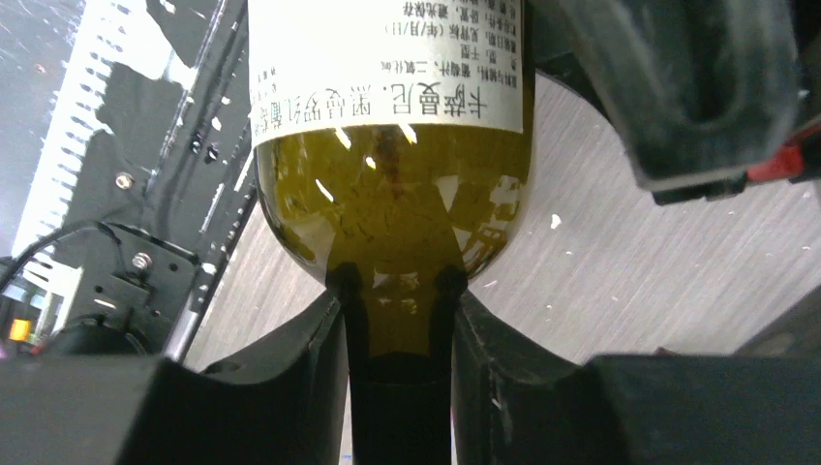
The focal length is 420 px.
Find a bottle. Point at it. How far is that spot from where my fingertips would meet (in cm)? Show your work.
Where the fingertips would meet: pixel (396, 288), depth: about 14.9 cm
Bottle: pixel (391, 94), depth: about 9.4 cm
Forward = object depth - fingertip depth = 9.4 - 14.9 = -5.5 cm
Right of the fingertips: about 0.0 cm
Down from the fingertips: about -5.0 cm
Total distance = sqrt(forward^2 + right^2 + down^2) = sqrt((-5.5)^2 + 0.0^2 + (-5.0)^2) = 7.4 cm
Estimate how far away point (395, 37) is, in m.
0.09
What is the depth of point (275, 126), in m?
0.10
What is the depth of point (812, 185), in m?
0.30
